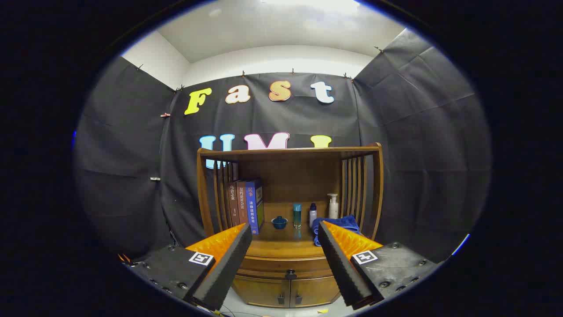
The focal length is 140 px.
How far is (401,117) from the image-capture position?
694 mm

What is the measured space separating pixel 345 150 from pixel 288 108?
814mm

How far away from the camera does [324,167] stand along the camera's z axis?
71.1 cm

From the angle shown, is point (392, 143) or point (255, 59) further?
point (255, 59)

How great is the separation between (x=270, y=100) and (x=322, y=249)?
45.59 inches

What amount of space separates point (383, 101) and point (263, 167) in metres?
1.069

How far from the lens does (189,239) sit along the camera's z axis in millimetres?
1003

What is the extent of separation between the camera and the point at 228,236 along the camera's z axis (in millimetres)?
105

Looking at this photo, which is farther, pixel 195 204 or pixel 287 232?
pixel 195 204

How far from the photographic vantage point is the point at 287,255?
0.384m

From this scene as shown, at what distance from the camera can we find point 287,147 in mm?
1019

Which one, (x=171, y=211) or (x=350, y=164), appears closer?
(x=350, y=164)

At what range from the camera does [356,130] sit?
1.010m

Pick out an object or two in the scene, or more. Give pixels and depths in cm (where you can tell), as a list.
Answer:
- wooden countertop [282, 247]: 44.6 cm
- brown wooden cabinet [290, 184]: 72.4 cm
- small blue lidded bowl [279, 223]: 60.0 cm
- dark knob [290, 274]
- folded blue towel [340, 221]: 51.2 cm
- dark-capped bottle [313, 214]: 59.9 cm

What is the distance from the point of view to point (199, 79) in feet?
3.698

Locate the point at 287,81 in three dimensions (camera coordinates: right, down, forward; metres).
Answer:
(0.028, -0.831, 1.057)

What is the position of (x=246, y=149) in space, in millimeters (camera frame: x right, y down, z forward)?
(-286, -132, 1037)

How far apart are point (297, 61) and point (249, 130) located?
103.4 cm
